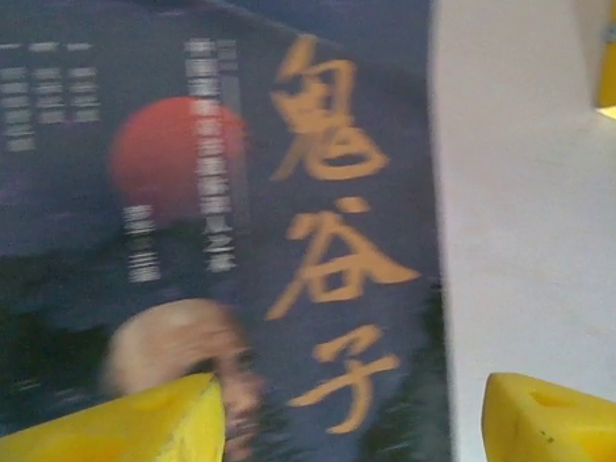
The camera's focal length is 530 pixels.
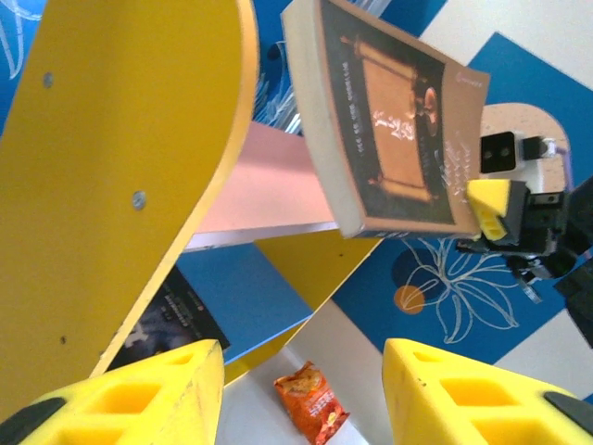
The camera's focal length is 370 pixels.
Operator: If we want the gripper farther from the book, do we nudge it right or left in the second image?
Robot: left
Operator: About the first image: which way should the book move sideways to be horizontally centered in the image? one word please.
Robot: right
